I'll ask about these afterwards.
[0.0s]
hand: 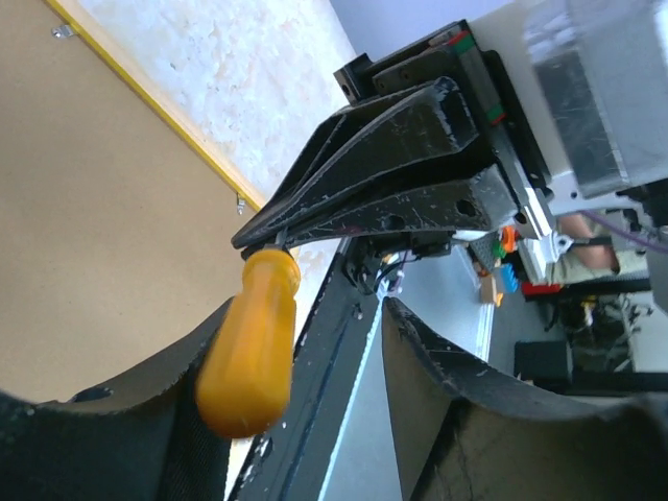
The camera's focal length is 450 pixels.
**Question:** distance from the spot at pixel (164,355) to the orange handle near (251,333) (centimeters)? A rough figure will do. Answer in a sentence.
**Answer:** Going straight from the spot at pixel (164,355) to the orange handle near (251,333) covers 2 centimeters.

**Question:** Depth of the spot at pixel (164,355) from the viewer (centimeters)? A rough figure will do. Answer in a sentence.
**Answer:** From the lens, the spot at pixel (164,355) is about 10 centimeters away.

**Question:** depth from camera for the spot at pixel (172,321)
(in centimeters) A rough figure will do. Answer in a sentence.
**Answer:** The spot at pixel (172,321) has a depth from the camera of 38 centimeters.

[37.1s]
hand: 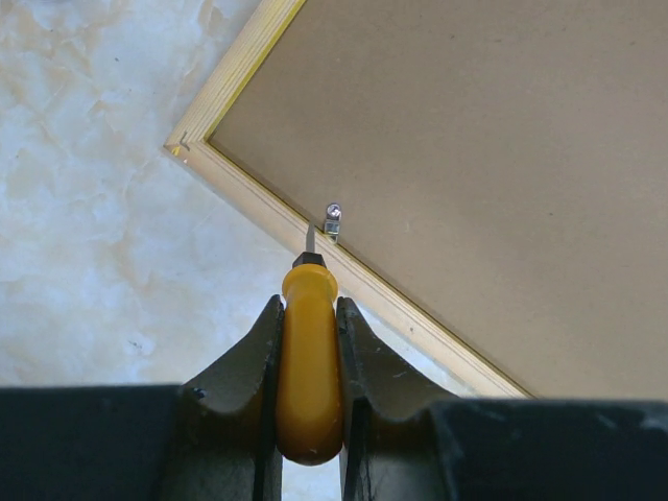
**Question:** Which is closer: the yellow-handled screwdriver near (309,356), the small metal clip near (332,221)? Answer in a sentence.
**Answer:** When the yellow-handled screwdriver near (309,356) and the small metal clip near (332,221) are compared by distance to the camera, the closer is the yellow-handled screwdriver.

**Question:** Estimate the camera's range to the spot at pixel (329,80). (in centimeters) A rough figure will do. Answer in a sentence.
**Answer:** Along the camera's viewing axis, the spot at pixel (329,80) is 23 centimeters out.

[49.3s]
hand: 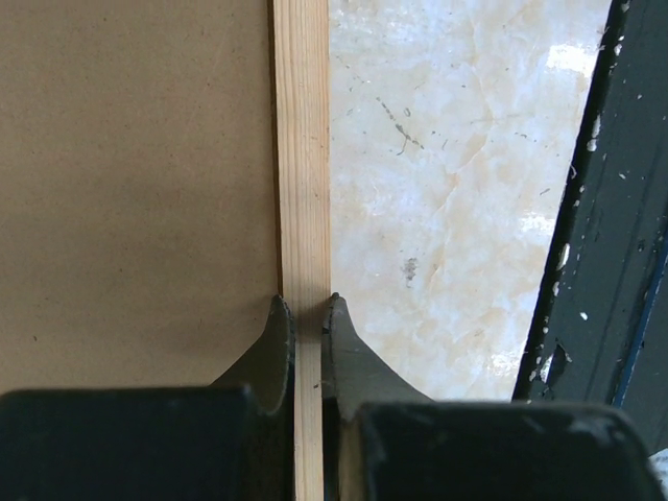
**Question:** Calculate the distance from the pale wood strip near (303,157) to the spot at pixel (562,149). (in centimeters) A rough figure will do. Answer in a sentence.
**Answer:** The actual distance between the pale wood strip near (303,157) and the spot at pixel (562,149) is close to 15 centimeters.

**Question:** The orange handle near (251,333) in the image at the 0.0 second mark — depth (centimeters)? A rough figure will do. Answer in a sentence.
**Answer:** From where the picture was taken, the orange handle near (251,333) in the image at the 0.0 second mark is about 10 centimeters away.

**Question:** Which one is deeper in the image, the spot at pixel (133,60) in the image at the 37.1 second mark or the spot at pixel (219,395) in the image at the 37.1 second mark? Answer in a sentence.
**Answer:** Of the spot at pixel (219,395) in the image at the 37.1 second mark and the spot at pixel (133,60) in the image at the 37.1 second mark, the one with the larger depth is the spot at pixel (133,60) in the image at the 37.1 second mark.

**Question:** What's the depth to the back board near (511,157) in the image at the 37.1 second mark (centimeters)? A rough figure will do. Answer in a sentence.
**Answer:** Judging by eye, the back board near (511,157) in the image at the 37.1 second mark is 24 centimeters from the camera.

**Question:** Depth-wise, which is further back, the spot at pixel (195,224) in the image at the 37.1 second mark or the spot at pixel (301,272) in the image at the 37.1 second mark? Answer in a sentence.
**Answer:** Between the spot at pixel (195,224) in the image at the 37.1 second mark and the spot at pixel (301,272) in the image at the 37.1 second mark, the more distant from the lens is the spot at pixel (195,224) in the image at the 37.1 second mark.

